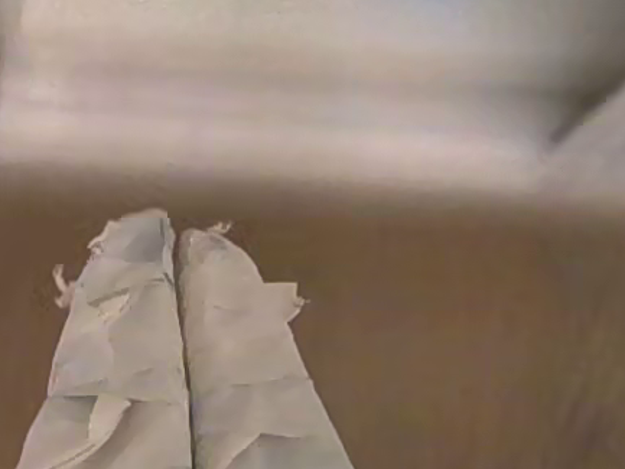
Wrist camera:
Distance, the spot at (x=257, y=146) to the spot at (x=397, y=195)?
[A] 141 mm
[B] 31 mm
[C] 66 mm
[A] 141 mm
does the spot at (x=235, y=208) exceed 500 mm in distance from the camera
[A] No
[B] Yes
[B] Yes
Where along the depth axis is the spot at (x=560, y=377), counting from the camera?
[A] 108 mm
[B] 871 mm
[C] 435 mm
[D] 217 mm
[B] 871 mm
Guess how far the spot at (x=85, y=12) is from the lens.
[A] 796 mm
[B] 1252 mm
[A] 796 mm
need distance the spot at (x=235, y=208) to the spot at (x=560, y=377)
[A] 641 mm
[B] 312 mm
[B] 312 mm
Estimate how far from the lens the spot at (x=334, y=93) is.
[A] 501 mm
[B] 1378 mm
[C] 831 mm
[C] 831 mm
I'd like the distance from the camera to the spot at (x=397, y=195).
[A] 871 mm
[B] 1420 mm
[C] 534 mm
[A] 871 mm
What's the range from the camera to the spot at (x=257, y=146)?
[A] 2571 mm
[B] 1745 mm
[C] 804 mm
[D] 1185 mm
[C] 804 mm
